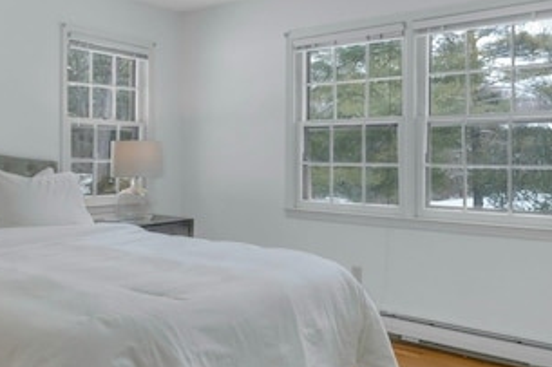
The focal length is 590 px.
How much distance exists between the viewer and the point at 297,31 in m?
4.46

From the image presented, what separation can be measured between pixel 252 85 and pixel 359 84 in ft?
2.85

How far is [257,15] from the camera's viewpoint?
468 centimetres

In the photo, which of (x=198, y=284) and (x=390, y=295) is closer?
(x=198, y=284)

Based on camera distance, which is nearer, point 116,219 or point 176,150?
point 116,219

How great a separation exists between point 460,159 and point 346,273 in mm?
1712

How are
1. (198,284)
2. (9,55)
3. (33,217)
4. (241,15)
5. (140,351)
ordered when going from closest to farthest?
(140,351) < (198,284) < (33,217) < (9,55) < (241,15)

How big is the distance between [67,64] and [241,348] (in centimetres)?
295

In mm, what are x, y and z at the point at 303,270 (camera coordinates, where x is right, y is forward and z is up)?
(97, 2421, -347)

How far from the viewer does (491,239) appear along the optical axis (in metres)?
3.82

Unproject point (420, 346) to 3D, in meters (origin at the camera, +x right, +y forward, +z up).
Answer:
(0.90, 4.03, -1.05)

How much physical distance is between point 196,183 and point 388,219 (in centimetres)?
171

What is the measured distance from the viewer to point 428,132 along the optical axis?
160 inches

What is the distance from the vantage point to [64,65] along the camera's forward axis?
13.1 feet

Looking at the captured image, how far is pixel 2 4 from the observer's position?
11.8ft

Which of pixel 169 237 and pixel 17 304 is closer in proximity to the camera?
pixel 17 304

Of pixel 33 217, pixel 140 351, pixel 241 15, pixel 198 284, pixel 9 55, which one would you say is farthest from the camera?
pixel 241 15

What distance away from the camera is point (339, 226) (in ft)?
14.3

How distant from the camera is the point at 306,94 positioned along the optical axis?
180 inches

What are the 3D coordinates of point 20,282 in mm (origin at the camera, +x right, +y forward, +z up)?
(-891, 1947, -350)

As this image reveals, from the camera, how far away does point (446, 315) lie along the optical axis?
395 centimetres

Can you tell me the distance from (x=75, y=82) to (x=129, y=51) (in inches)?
23.9

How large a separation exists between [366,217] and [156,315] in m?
2.70
